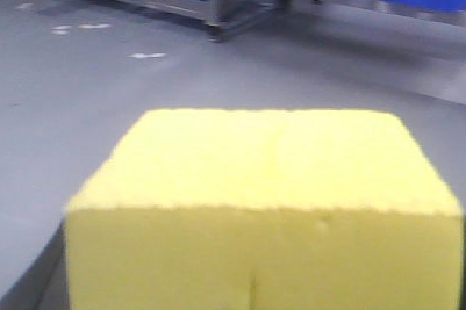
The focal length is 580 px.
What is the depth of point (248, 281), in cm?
7.8
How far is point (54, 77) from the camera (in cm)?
250.9
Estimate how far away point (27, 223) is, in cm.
166.2
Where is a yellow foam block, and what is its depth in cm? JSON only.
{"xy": [269, 252], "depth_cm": 7.8}
